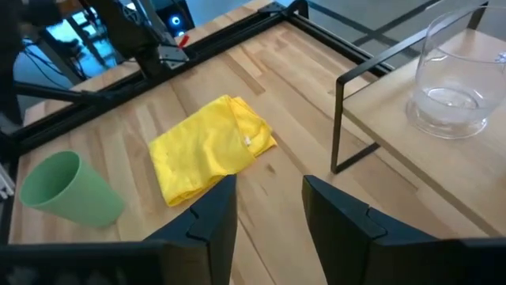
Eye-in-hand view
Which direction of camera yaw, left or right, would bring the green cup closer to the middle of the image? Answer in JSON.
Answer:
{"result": "left"}
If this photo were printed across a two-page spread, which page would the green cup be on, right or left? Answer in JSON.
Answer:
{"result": "left"}
